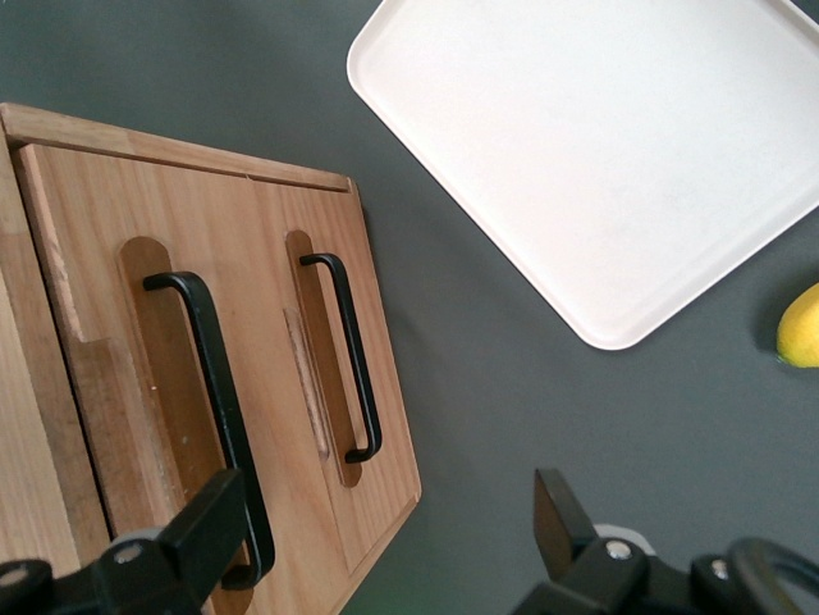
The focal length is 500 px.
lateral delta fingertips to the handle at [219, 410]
0.088 m to the left

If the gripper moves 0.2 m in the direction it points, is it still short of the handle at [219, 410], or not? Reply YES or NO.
NO

